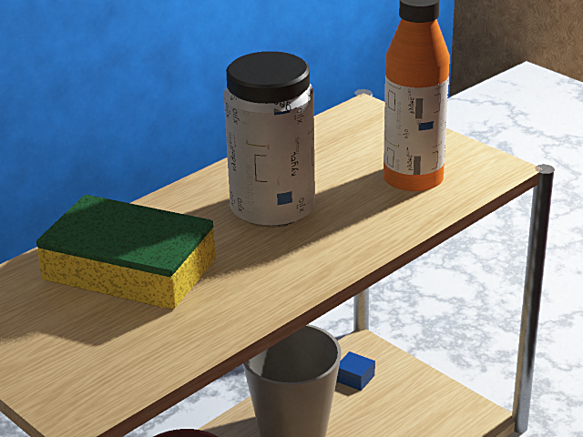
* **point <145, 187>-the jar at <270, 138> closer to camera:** the jar at <270, 138>
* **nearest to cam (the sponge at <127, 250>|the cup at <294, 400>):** the sponge
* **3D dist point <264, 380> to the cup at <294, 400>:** 3.2 cm
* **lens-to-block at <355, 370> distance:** 118.4 cm
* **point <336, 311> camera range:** 131.6 cm
